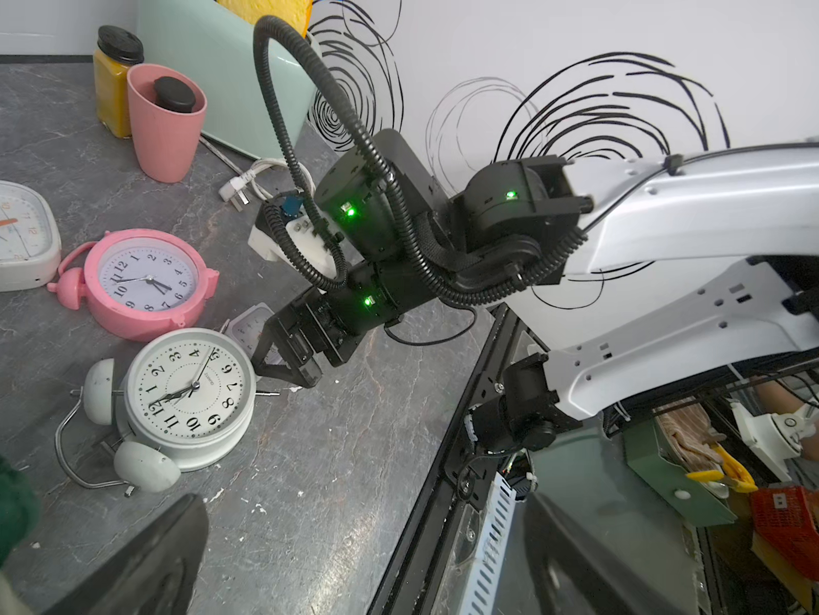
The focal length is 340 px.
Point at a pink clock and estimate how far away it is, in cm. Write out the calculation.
Location: (145, 280)
Edges: (107, 329), (162, 232)
Size in the image = sqrt((162 - 107)^2 + (329 - 232)^2) = 112 px
Actual size: about 10.7 cm
Depth = focal length * actual size / size in the image = 340 * 10.7 / 112 = 32.5 cm
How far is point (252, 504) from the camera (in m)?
0.319
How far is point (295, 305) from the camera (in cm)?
29.2
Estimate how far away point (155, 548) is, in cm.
7.2
